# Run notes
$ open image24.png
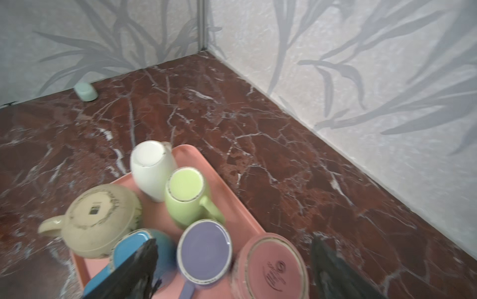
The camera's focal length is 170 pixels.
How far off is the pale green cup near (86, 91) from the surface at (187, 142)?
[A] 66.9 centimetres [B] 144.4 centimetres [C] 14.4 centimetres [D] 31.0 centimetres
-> [D]
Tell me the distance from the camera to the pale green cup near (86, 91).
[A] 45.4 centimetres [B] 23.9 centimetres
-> [A]
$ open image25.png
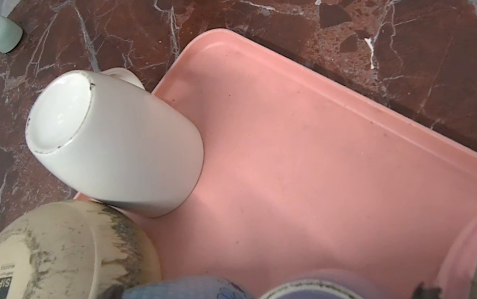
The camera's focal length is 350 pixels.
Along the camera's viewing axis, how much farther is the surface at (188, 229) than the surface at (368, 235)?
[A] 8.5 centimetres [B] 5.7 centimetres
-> [B]
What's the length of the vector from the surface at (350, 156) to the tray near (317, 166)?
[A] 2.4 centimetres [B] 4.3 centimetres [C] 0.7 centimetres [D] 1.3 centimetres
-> [A]
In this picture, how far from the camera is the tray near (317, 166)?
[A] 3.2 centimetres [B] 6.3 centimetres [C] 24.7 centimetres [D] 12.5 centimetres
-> [C]
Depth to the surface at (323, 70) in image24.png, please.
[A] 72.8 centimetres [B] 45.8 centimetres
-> [B]
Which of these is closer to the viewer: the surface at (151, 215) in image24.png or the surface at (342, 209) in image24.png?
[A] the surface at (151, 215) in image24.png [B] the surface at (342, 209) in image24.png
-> [A]
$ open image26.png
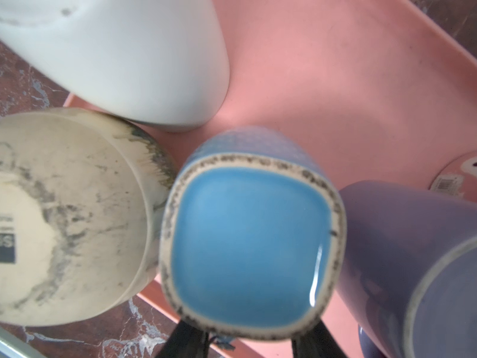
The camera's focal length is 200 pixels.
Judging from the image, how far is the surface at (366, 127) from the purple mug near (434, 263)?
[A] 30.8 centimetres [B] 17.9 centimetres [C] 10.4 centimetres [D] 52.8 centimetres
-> [C]
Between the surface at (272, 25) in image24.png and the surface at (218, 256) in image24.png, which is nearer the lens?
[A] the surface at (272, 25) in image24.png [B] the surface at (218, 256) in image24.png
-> [B]
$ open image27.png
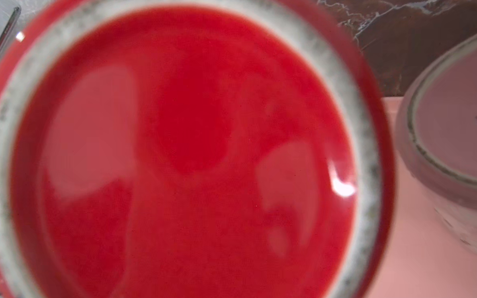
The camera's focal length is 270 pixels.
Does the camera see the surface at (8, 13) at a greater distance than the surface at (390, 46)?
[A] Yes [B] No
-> [A]
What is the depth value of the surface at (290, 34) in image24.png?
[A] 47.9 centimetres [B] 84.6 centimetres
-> [A]
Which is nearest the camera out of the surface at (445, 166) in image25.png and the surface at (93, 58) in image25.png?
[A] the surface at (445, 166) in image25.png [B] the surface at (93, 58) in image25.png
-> [A]
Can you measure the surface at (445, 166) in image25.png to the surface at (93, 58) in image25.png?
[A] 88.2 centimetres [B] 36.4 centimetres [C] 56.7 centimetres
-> [B]
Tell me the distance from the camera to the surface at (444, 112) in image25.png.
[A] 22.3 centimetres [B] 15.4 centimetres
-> [A]
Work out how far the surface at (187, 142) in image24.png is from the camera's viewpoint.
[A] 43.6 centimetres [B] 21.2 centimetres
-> [A]
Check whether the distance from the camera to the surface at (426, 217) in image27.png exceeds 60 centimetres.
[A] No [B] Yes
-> [A]
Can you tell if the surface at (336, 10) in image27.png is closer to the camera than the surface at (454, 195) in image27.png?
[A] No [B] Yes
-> [A]
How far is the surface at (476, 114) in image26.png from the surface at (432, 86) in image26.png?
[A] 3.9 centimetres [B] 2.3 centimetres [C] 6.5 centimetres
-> [A]
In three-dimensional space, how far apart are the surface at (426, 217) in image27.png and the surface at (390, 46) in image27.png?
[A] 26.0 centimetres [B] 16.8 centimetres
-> [B]
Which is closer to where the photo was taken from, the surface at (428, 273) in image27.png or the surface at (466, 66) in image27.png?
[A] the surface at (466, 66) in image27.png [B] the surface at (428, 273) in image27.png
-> [A]
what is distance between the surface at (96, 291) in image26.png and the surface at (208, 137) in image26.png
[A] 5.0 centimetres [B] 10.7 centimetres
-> [B]
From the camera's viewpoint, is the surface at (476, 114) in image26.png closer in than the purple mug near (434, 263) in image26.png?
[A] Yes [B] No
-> [B]
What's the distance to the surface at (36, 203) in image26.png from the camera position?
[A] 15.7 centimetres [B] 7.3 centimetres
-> [B]
